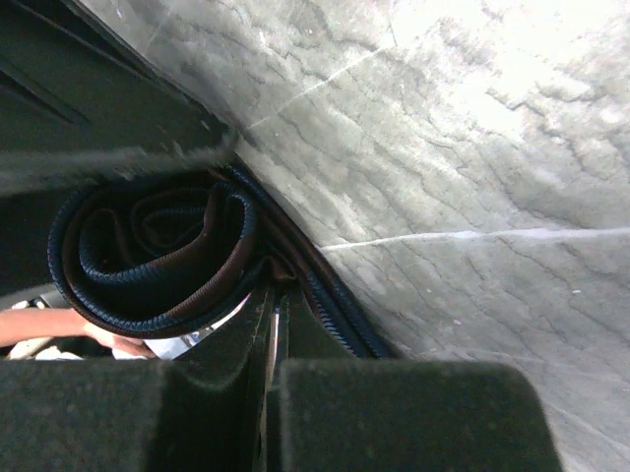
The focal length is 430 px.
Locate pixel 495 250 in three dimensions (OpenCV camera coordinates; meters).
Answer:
(0.035, 0.003, 0.084)

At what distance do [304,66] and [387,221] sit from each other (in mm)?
39

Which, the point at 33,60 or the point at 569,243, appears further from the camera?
the point at 33,60

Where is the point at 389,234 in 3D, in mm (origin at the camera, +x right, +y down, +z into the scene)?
(18, 0, 102)

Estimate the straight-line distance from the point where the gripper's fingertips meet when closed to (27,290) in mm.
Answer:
103

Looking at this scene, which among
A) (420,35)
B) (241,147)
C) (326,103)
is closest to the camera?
(420,35)

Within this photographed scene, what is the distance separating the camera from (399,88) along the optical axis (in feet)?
0.249

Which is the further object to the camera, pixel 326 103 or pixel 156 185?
pixel 156 185

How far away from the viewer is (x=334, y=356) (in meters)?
0.082

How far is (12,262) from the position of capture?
6.42 inches

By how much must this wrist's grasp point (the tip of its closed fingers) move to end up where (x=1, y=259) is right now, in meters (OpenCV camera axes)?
(-0.112, -0.009, 0.013)

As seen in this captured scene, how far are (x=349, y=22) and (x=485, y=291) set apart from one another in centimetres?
6.0

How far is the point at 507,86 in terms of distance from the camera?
6.3cm

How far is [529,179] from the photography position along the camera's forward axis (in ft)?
0.229

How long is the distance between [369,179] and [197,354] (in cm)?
5.2

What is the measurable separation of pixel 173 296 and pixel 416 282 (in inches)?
2.88

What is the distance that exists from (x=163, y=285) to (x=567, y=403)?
4.28 inches

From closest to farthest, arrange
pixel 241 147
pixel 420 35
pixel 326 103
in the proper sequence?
pixel 420 35 → pixel 326 103 → pixel 241 147

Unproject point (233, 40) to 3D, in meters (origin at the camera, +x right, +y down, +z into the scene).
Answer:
(-0.019, -0.045, 0.098)

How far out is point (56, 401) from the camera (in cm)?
3.1

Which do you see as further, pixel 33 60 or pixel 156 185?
pixel 156 185

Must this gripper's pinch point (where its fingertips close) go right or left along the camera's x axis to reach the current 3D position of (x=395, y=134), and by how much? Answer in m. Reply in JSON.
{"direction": "right", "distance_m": 0.027}

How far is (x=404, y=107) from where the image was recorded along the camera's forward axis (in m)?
0.078

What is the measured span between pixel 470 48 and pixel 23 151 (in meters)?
0.089

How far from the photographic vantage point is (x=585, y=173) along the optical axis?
0.208 feet

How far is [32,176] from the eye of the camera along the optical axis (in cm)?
8.8

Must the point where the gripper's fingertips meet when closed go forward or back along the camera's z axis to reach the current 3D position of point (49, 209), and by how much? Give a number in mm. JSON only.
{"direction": "forward", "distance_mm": 21}
